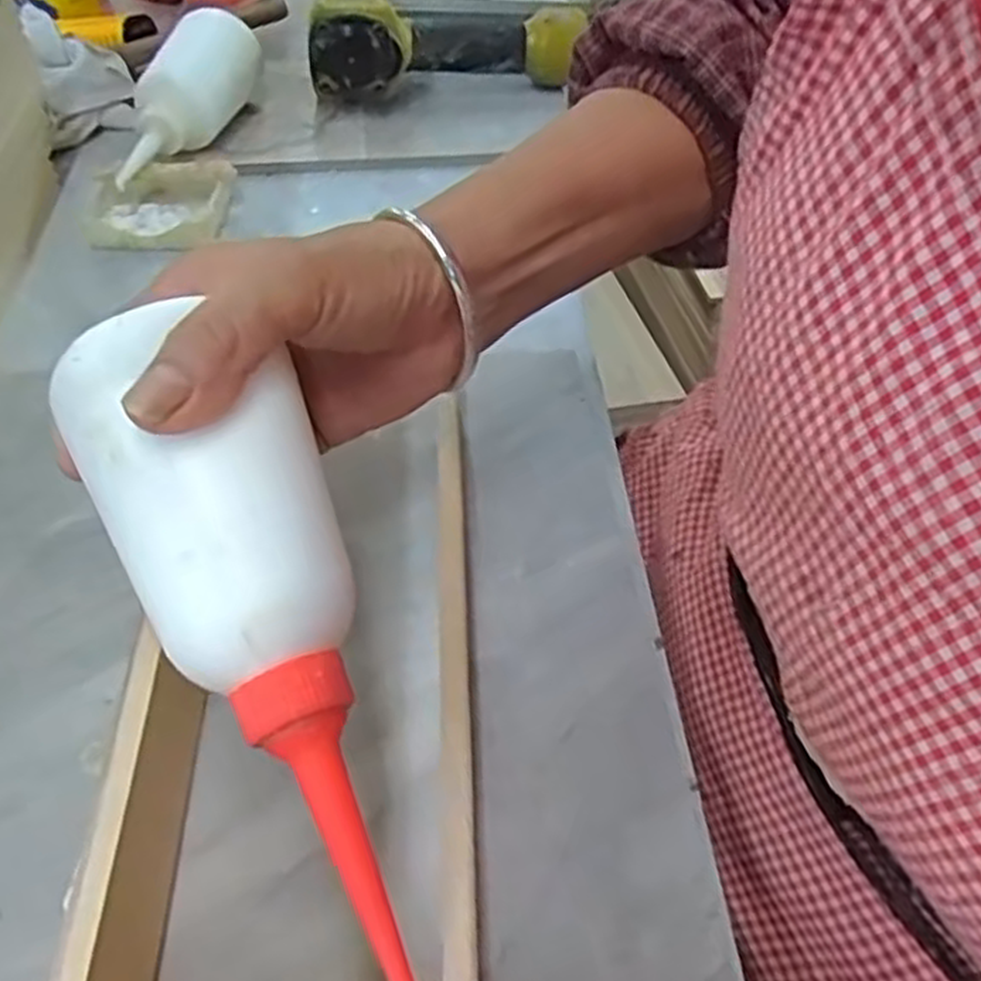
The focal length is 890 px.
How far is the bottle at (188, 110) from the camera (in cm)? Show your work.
Edges: (239, 18), (120, 189)
True size ≈ 13.5 cm
Size in the image = √((239 - 120)² + (189 - 18)²) = 208 px
Distance = focal length × true size / size in the image = 890 × 13.5 / 208 = 57.8 cm
